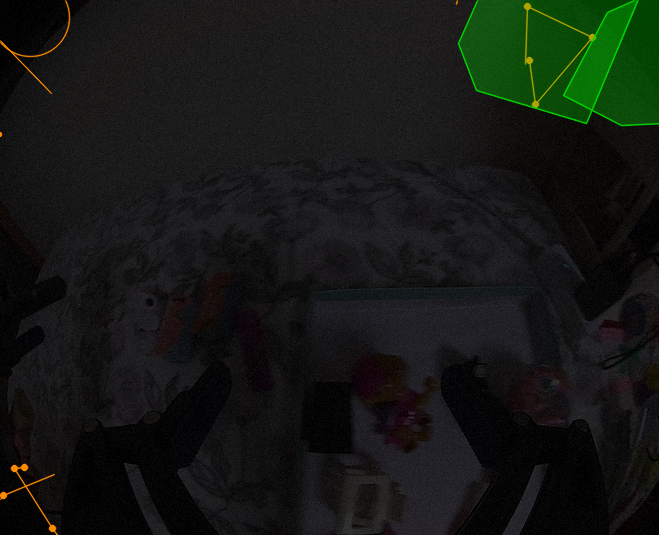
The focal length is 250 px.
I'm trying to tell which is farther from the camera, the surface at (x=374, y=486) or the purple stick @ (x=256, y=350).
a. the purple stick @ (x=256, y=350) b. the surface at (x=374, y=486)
a
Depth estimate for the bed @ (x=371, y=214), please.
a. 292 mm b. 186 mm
a
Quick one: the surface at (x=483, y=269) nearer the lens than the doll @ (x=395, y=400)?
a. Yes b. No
b
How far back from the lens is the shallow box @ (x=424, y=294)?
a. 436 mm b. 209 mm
b
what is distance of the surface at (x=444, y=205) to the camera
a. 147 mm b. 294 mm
b
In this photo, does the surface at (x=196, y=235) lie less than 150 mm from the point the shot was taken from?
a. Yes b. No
b
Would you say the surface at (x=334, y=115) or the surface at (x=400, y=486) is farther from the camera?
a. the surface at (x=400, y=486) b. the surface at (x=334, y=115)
b
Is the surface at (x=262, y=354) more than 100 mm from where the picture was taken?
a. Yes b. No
a
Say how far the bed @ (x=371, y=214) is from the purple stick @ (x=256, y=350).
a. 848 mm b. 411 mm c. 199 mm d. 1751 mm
c
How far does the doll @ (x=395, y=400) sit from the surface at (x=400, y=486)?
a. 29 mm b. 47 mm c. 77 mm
c
